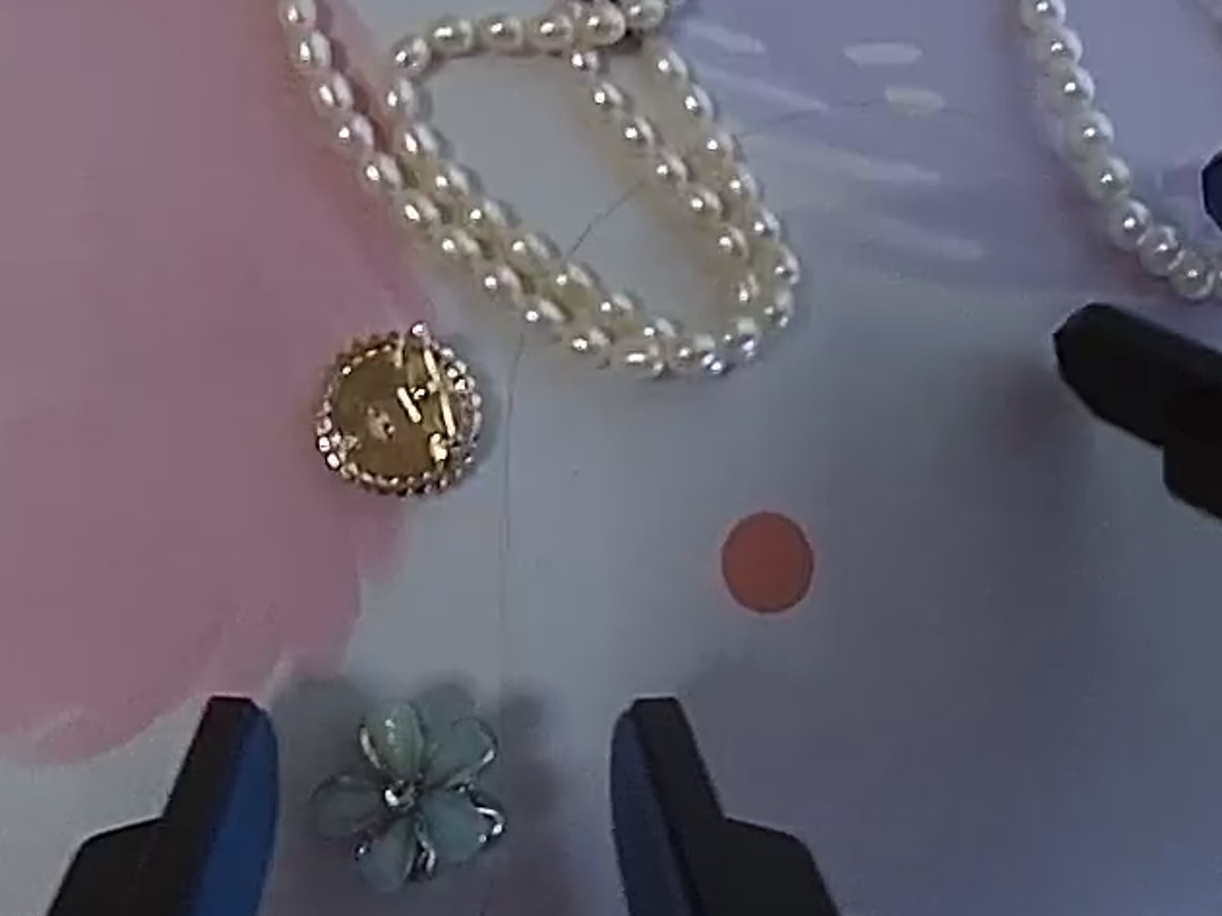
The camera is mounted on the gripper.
From which side should air be blown at the gold round brooch @ (401, 417) to move it toward the photo's middle, right or left?
a. right
b. left
b

Would a gripper entering from the right border of the photo reach the gold round brooch @ (401, 417) sooner than one entering from the left border?
a. yes
b. no
b

Swinging the camera left or right: which one points it more away from the teal flower brooch @ (413, 794)?
a. right
b. left
a

